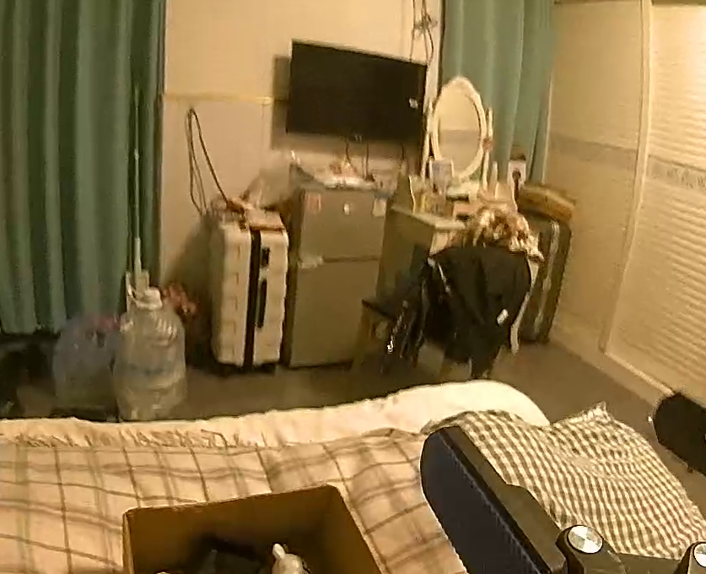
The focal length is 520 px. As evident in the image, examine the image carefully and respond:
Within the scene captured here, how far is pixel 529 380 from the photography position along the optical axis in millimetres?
2477

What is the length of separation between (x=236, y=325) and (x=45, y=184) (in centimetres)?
106.2

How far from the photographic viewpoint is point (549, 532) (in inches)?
3.12

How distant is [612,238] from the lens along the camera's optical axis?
263.0 centimetres

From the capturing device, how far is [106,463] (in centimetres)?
57.4

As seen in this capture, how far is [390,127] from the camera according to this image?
8.202 ft

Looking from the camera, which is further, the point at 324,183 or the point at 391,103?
the point at 391,103

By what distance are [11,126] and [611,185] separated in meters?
3.022

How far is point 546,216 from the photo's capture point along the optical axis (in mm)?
2752

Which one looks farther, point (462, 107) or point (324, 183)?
point (462, 107)

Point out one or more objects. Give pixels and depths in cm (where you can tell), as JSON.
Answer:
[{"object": "open cardboard box", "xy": [336, 522], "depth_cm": 50.0}, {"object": "plaid bed cover", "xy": [41, 565], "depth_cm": 37.8}, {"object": "wardrobe", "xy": [691, 185]}, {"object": "small fridge", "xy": [332, 278], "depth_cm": 223.3}, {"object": "suitcase", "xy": [248, 286], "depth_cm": 205.2}, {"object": "water jug", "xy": [148, 354]}]

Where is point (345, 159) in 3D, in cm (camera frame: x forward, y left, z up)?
(248.9, 2.2, 61.7)

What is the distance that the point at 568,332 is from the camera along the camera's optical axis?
290.6 cm

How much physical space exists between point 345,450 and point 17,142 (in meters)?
2.008

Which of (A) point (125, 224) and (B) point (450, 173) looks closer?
(A) point (125, 224)

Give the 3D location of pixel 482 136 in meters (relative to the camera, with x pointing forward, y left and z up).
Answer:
(2.706, -0.737, 0.796)

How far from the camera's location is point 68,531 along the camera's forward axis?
0.437 meters

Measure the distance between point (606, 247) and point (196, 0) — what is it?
2.433m
